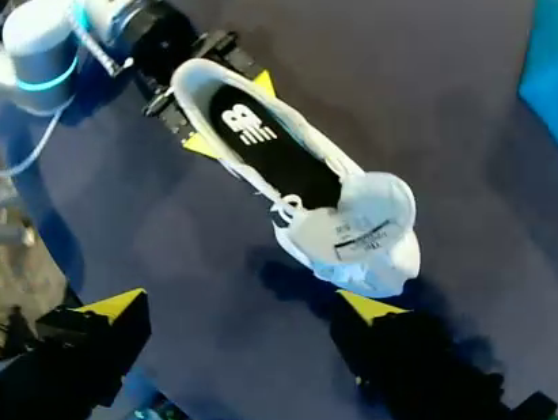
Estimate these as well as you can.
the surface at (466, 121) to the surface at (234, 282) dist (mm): 341
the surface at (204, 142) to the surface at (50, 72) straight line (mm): 240
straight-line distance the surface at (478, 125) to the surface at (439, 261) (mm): 171
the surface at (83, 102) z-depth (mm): 365
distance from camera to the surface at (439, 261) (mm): 289
